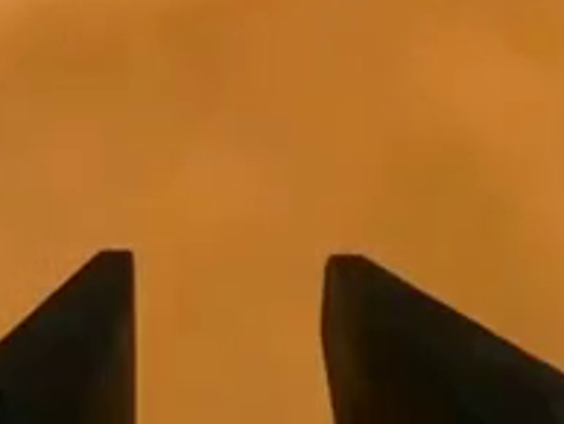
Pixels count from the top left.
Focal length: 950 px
which one closer to camera, pixel column 208, row 214 or pixel column 363, row 364?
A) pixel column 363, row 364
B) pixel column 208, row 214
Answer: A) pixel column 363, row 364
What distance is pixel column 261, row 404 from the camera at?
A) 4.2 inches
B) 3.0 inches
C) 6.0 inches
Answer: C) 6.0 inches
What depth does the camera see pixel column 521, row 378 at?
A) 4.8 inches
B) 10.4 inches
C) 3.3 inches
D) 7.1 inches
Answer: C) 3.3 inches
Taking depth into account, what's the distance between pixel column 203, row 320 and pixel column 419, row 185?
A) 0.4 inches
B) 3.2 inches
C) 0.8 inches
D) 1.6 inches
Answer: D) 1.6 inches
Give the depth of pixel column 203, row 320 relative to the camera.
A) 1.5 inches
B) 3.0 inches
C) 0.7 inches
D) 6.1 inches
Answer: D) 6.1 inches
Compute the depth of pixel column 419, row 185 in camera coordinates.
A) 1.4 inches
B) 3.0 inches
C) 6.1 inches
D) 12.7 inches
Answer: C) 6.1 inches
